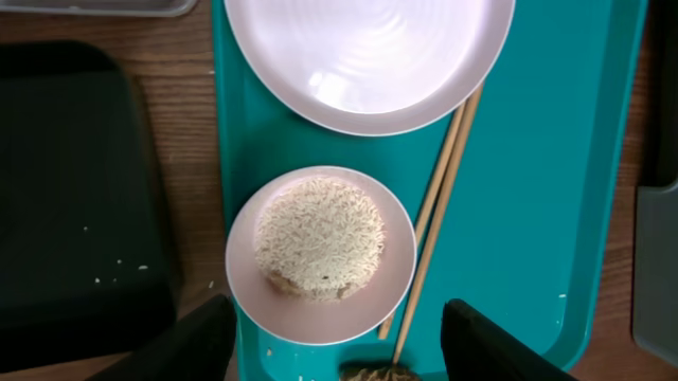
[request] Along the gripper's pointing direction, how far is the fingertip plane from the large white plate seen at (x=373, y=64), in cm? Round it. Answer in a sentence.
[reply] Projected onto the approach axis, the distance from the fingertips to the large white plate seen at (x=373, y=64) comes to 18 cm.
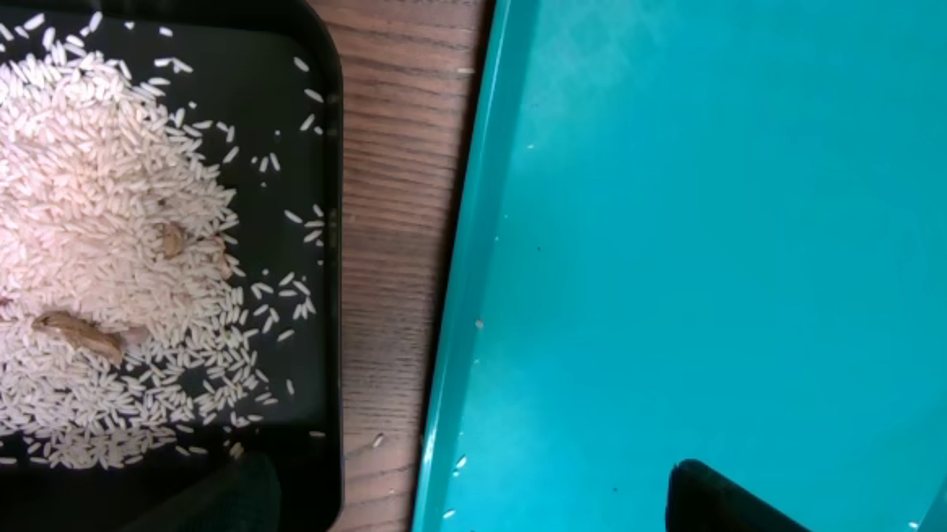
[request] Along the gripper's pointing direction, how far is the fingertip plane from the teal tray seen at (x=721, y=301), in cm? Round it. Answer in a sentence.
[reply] Projected onto the approach axis, the distance from the fingertips to the teal tray seen at (x=721, y=301) comes to 13 cm.
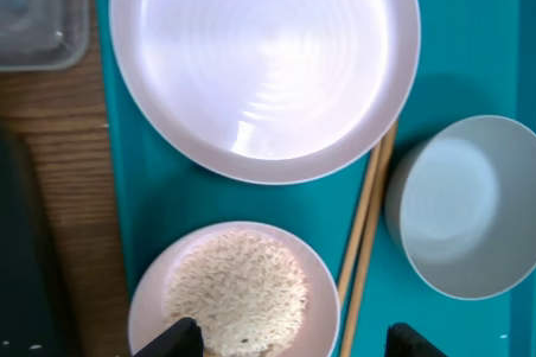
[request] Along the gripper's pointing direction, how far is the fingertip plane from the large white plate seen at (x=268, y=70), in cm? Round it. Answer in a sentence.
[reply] Projected onto the approach axis, the distance from the fingertips to the large white plate seen at (x=268, y=70) comes to 19 cm.
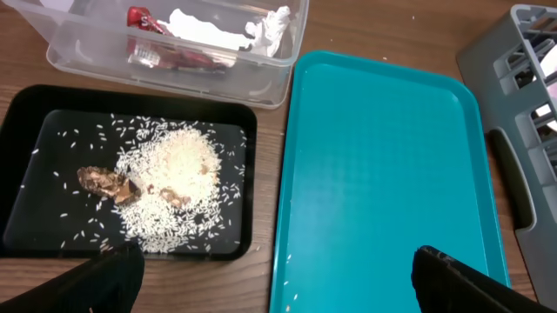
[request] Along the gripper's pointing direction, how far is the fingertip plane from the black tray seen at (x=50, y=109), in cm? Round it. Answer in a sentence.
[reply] Projected onto the approach axis, the distance from the fingertips to the black tray seen at (x=50, y=109) comes to 26 cm.
